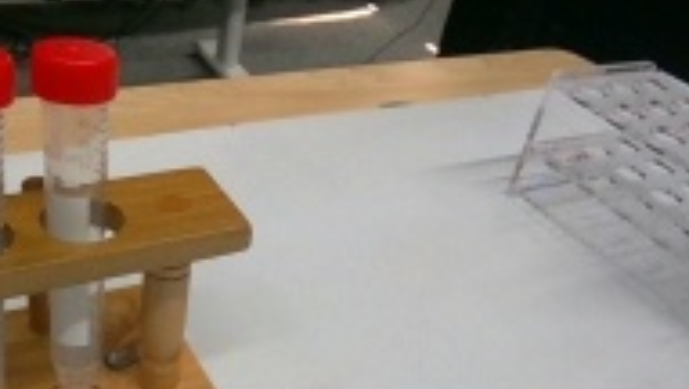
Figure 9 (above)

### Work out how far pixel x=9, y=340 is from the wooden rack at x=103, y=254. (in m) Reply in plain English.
Approximately 0.086 metres.

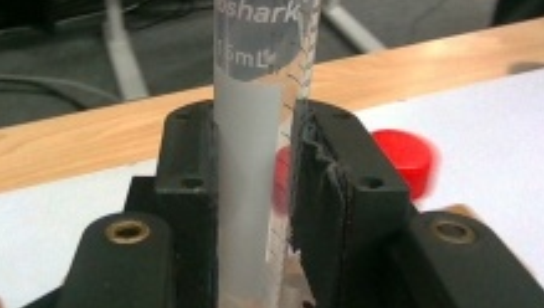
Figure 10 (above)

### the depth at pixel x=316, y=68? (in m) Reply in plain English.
Depth: 0.472 metres.

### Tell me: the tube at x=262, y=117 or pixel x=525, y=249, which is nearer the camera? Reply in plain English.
Should be the tube at x=262, y=117.

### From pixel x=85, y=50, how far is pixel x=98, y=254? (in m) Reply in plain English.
I'd say 1.722 metres.

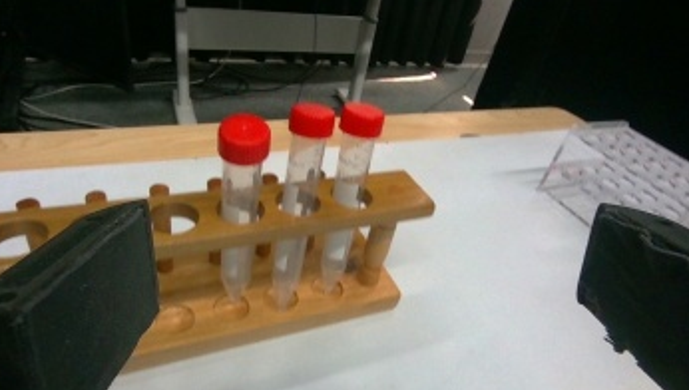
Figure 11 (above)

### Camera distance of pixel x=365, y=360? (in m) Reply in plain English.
Pixel x=365, y=360 sits about 0.247 metres away.

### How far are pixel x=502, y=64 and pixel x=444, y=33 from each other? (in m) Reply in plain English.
approx 1.097 metres

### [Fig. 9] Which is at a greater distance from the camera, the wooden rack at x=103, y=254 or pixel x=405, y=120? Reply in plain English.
Pixel x=405, y=120.

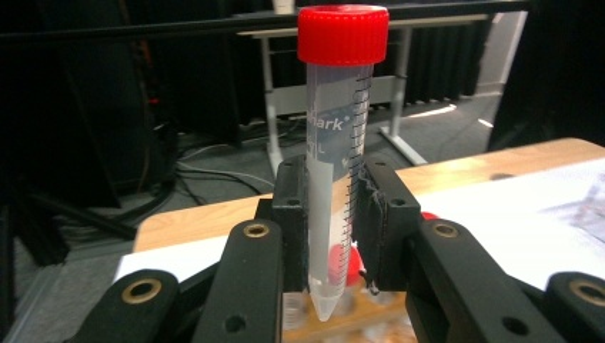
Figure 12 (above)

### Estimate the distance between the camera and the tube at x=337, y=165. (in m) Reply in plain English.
It's roughly 0.080 metres from the lens.

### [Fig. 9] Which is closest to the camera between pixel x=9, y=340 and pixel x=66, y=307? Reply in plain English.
Pixel x=66, y=307 sits closer.

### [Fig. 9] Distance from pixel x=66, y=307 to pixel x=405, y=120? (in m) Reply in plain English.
~0.323 metres

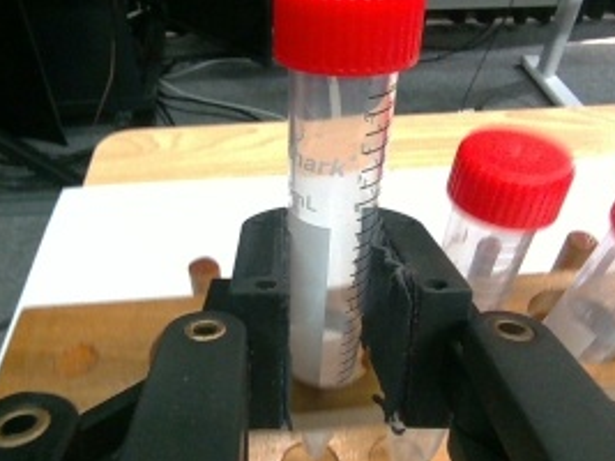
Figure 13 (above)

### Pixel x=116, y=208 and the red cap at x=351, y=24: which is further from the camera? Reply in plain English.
Pixel x=116, y=208 is more distant.

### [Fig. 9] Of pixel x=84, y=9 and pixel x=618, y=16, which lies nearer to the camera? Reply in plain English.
Pixel x=618, y=16, I think.

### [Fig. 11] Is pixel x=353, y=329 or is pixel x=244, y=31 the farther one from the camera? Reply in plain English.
It's pixel x=244, y=31.

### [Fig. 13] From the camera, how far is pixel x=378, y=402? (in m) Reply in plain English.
Roughly 0.095 metres.

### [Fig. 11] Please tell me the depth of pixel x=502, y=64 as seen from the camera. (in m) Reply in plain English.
Pixel x=502, y=64 sits about 1.522 metres away.

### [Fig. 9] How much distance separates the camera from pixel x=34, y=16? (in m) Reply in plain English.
Roughly 2.035 metres from the viewpoint.

